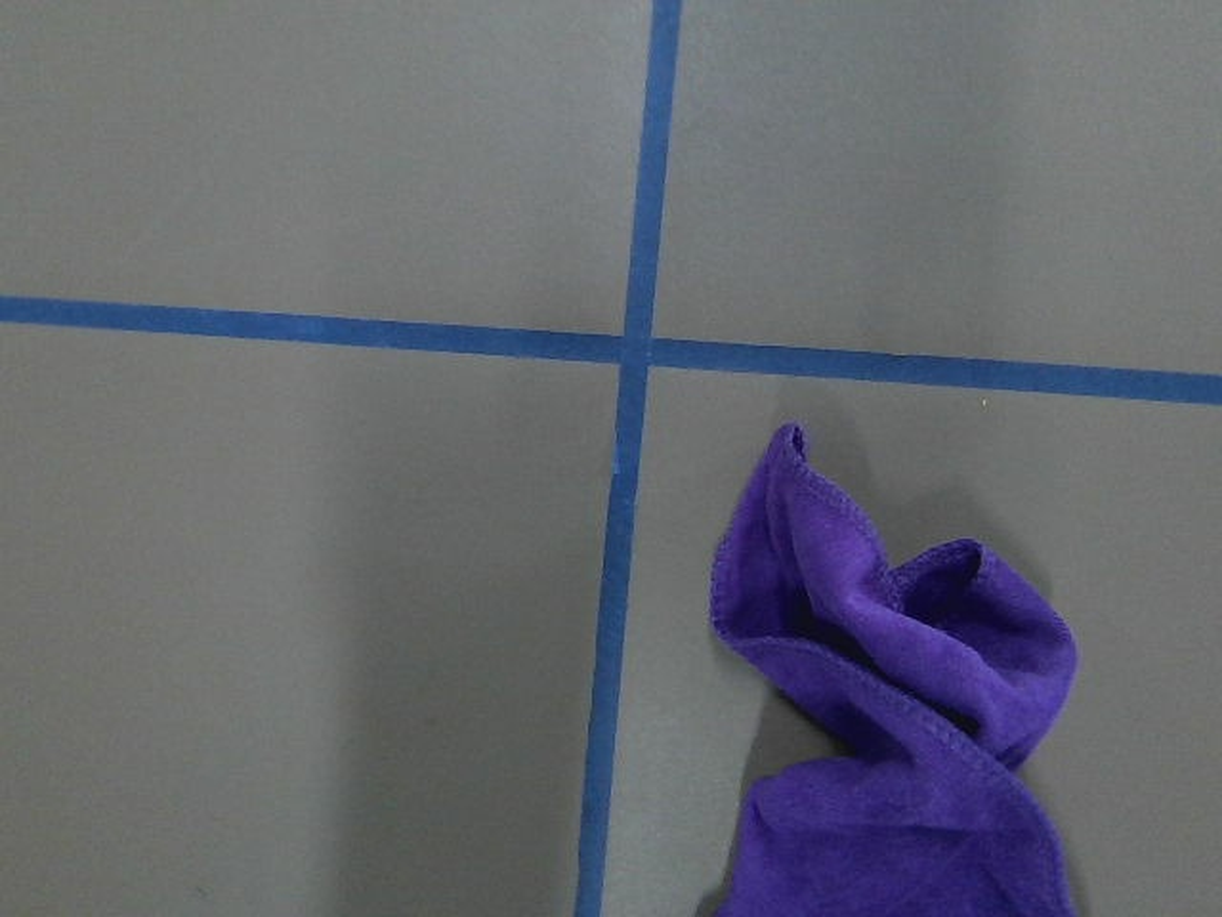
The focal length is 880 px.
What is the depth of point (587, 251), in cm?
31.8
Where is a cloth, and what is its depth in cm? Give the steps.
Pixel: (936, 660)
Endpoints: (760, 671), (1072, 671)
Span in the image = 1072 - 760 = 312 px
Real span ~ 9.6 cm
Depth = focal length * real span / span in the image = 880 * 9.6 / 312 = 27.1 cm
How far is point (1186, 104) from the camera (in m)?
0.300
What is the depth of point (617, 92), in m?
0.317
